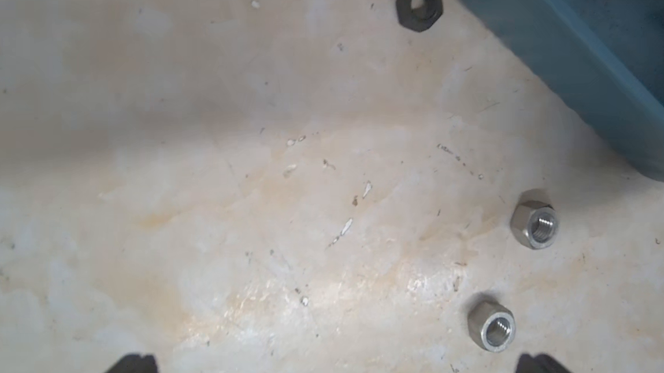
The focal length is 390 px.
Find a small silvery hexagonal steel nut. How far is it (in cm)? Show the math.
Pixel: (533, 217)
Endpoints: (512, 217), (557, 232)
Size in the image = √((557 − 512)² + (232 − 217)²) = 47 px
Physical size ≈ 2.6 cm
Distance from the camera = focal length × physical size ÷ size in the image = 390 × 2.6 ÷ 47 = 21.6 cm
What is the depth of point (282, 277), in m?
0.20
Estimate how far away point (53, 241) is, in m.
0.17
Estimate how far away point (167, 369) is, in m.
0.19
